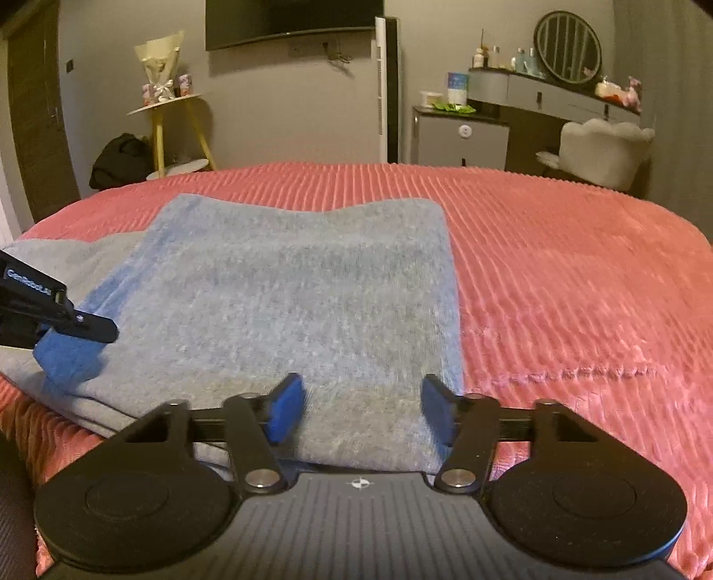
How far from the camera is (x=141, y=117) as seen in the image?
1.540 metres

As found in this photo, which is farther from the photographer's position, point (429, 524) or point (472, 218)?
point (472, 218)

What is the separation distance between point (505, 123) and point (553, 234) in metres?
1.180

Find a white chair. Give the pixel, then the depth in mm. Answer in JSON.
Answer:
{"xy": [602, 147], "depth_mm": 981}

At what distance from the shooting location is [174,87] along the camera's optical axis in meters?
1.331

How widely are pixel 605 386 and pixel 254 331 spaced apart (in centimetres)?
22.8

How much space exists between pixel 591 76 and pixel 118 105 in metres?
2.905

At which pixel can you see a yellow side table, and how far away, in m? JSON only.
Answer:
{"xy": [159, 141], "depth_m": 1.343}

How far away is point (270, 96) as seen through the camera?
5.141 ft

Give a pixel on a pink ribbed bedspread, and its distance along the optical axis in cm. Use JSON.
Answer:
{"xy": [557, 277], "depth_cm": 28.0}

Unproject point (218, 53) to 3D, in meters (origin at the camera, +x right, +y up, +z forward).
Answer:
(-0.785, 1.405, 1.378)

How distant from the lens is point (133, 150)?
4.871 feet

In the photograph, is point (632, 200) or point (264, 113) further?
point (264, 113)

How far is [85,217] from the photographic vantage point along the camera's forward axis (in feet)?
1.614

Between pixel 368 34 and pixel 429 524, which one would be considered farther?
pixel 368 34

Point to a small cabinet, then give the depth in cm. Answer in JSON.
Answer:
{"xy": [459, 134], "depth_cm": 125.6}

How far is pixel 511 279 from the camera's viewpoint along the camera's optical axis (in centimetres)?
27.5

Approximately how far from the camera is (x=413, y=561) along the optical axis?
0.130 feet

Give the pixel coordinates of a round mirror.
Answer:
(566,49)

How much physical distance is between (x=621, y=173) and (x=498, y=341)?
142.1cm

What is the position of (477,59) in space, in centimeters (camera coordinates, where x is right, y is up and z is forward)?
(59.7, 120.8, 125.7)

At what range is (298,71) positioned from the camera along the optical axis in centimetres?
148.3
